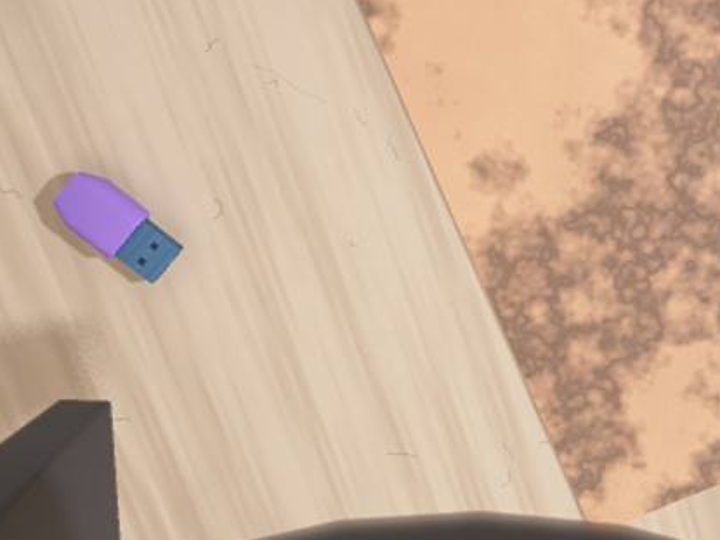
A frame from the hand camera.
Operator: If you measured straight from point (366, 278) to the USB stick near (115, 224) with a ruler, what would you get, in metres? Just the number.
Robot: 0.065
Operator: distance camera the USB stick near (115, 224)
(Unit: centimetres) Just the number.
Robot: 26.5
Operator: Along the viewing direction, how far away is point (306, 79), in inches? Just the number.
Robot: 10.3
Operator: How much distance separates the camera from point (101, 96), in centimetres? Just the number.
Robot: 26.7
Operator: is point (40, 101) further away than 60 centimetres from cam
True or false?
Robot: false
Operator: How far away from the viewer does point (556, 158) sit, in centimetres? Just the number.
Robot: 25.7
